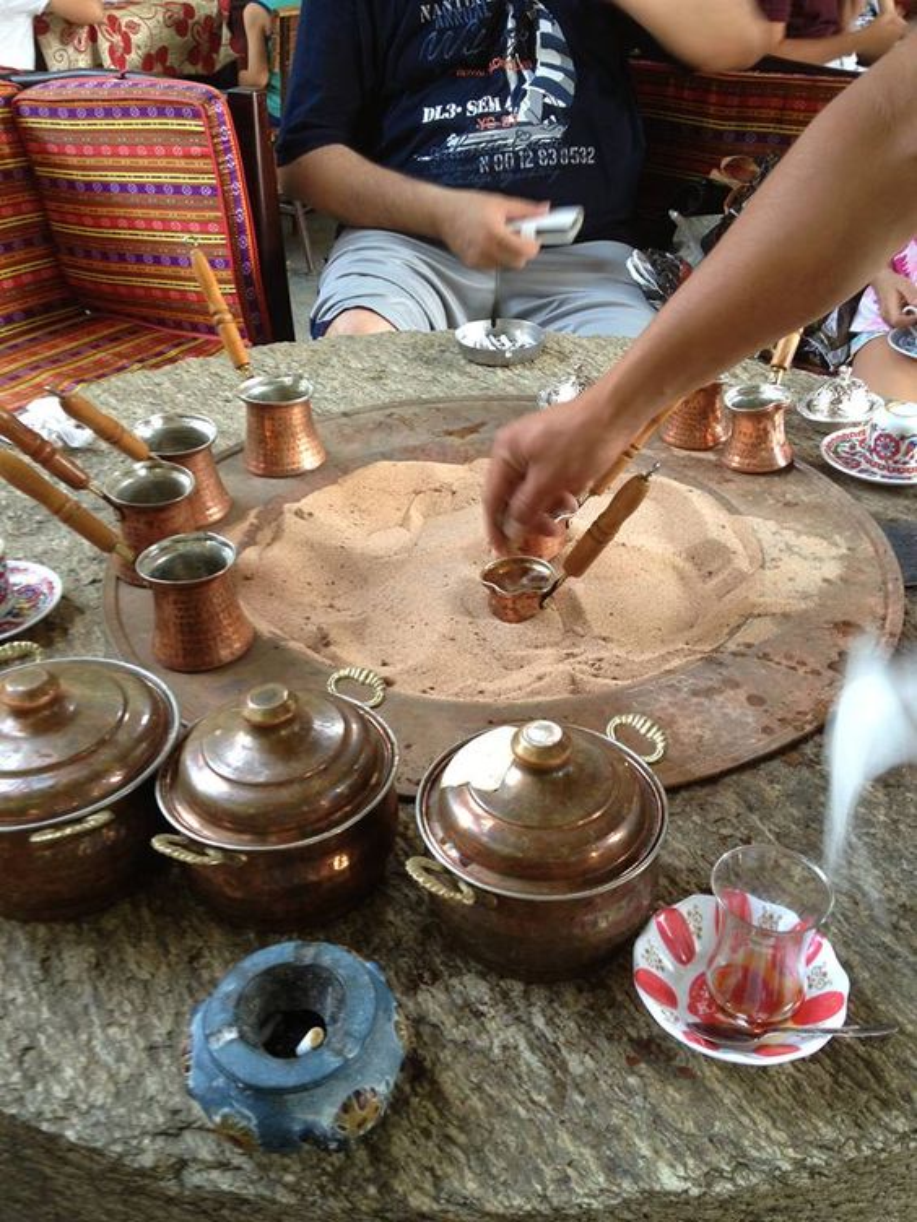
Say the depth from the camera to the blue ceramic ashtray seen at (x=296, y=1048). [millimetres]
Estimated at 729 millimetres.

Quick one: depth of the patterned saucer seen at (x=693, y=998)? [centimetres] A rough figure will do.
Depth: 76 centimetres.

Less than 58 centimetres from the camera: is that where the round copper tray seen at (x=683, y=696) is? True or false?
False

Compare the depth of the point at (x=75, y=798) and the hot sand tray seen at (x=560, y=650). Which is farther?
The hot sand tray seen at (x=560, y=650).

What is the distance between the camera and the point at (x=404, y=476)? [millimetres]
It's 1240 millimetres away.

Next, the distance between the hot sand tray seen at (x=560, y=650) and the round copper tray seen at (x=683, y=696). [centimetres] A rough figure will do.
That's roughly 10 centimetres.

